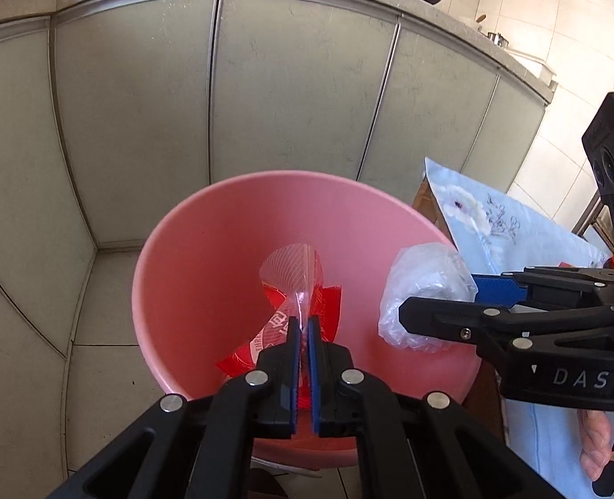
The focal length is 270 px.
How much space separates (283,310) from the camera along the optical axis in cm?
13.0

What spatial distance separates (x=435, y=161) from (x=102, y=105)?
2.984ft

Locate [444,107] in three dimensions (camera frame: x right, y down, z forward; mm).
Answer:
(388, -403, 631)

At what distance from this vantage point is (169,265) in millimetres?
164

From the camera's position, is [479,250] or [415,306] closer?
[415,306]

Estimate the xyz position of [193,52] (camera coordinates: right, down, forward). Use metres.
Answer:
(-0.224, -0.394, 0.411)

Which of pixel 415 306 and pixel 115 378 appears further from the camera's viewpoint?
pixel 115 378

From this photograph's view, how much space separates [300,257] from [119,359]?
2.033ft

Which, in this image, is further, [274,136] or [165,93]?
[274,136]

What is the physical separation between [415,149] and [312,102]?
1.130 ft

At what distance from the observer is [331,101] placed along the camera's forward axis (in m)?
0.571

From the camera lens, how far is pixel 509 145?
0.777m

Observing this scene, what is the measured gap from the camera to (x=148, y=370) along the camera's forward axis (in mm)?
505

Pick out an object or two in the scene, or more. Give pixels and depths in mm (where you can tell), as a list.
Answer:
- pink bucket (182, 274): 180 mm
- bag (422, 287): 127 mm
- counter (388, 1)
- red plastic wrapper (295, 274): 133 mm

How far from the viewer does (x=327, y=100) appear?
22.31 inches

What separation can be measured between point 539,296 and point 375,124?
62.9cm

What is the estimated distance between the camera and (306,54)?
1.559 feet

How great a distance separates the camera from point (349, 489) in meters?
0.396
